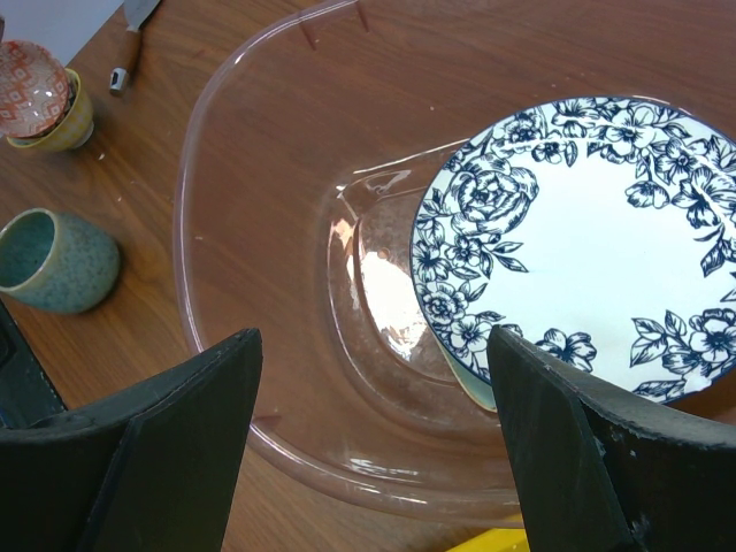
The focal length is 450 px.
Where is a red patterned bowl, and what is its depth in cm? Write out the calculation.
Pixel: (35, 83)
Opposite edges: (34, 44), (34, 135)
Size in pixels = 135 - 44 = 91 px
Real size ~ 10.7 cm
Distance = focal length * real size / size in pixels = 450 * 10.7 / 91 = 52.9 cm
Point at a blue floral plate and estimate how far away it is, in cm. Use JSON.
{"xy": [576, 229], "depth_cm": 29.8}
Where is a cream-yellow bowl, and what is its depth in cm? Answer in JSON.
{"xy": [75, 129], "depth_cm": 57.1}
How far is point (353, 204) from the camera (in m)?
0.443
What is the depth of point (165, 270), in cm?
49.2
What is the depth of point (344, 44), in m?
0.521
